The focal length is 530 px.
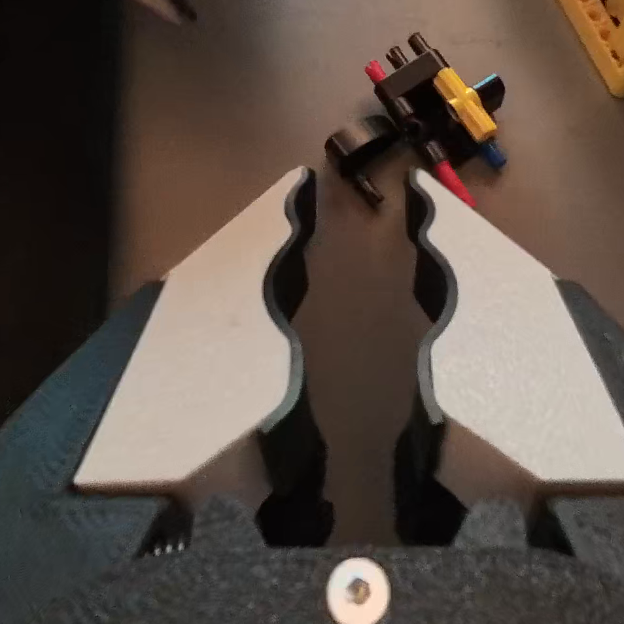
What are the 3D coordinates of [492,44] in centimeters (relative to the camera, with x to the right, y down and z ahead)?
(6.1, -9.0, 15.9)

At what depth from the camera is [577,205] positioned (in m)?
0.149

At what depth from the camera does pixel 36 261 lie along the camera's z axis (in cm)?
14.7

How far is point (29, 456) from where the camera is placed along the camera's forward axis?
0.074 meters

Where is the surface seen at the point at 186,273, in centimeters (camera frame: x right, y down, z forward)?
(-2.2, -0.8, 9.9)

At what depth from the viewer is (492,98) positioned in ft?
0.472

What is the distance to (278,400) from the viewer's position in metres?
0.076

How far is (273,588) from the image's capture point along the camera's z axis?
0.181ft

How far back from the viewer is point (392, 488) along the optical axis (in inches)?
5.67

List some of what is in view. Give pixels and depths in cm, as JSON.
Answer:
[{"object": "small black Lego sub-assembly", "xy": [426, 106], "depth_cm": 15.1}]

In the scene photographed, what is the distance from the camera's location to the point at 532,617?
51 millimetres

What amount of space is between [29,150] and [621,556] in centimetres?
16.2
